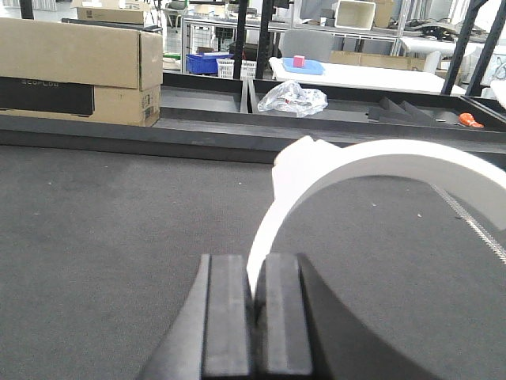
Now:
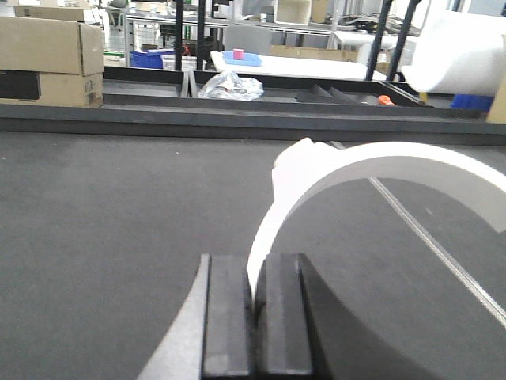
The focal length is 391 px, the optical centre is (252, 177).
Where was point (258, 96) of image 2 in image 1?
[321, 109]
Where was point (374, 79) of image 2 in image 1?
[452, 93]
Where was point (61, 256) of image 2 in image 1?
[104, 325]
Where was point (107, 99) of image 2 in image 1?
[164, 113]
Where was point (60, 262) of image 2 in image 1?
[103, 334]
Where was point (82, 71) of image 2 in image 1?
[140, 85]
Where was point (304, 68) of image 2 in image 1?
[371, 78]
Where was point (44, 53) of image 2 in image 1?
[101, 65]
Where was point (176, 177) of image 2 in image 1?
[239, 215]
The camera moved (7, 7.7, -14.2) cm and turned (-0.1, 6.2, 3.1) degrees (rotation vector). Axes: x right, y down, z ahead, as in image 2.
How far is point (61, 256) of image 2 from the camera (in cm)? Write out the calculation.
Same point in image 1: (104, 325)
Lens distortion: small
Corrected for the turn = (104, 325) rotated by (0.1, -6.2, -3.1) degrees = (62, 341)
Parallax in y = 341 − 256 = 85 px
Pixels from centre = 341 − 177 = 164 px
Depth = (focal length × move down − pixels from centre × move ahead) ÷ parallax = (391 × 7.7 − 164 × (-14.2)) ÷ 85 = (3010.7 − (-2328.8)) ÷ 85 = 5339.5 ÷ 85 = 62.8 cm
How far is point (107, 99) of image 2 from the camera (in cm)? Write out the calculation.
Same point in image 1: (164, 113)
Lens distortion: small
Corrected for the turn = (164, 113) rotated by (0.1, -6.2, -3.1) degrees = (115, 116)
Parallax in y = 116 − 99 = 17 px
Pixels from centre = 116 − 177 = -61 px
Depth = (focal length × move down − pixels from centre × move ahead) ÷ parallax = (391 × 7.7 − (-61) × (-14.2)) ÷ 17 = (3010.7 − 866.2) ÷ 17 = 2144.5 ÷ 17 = 126.1 cm
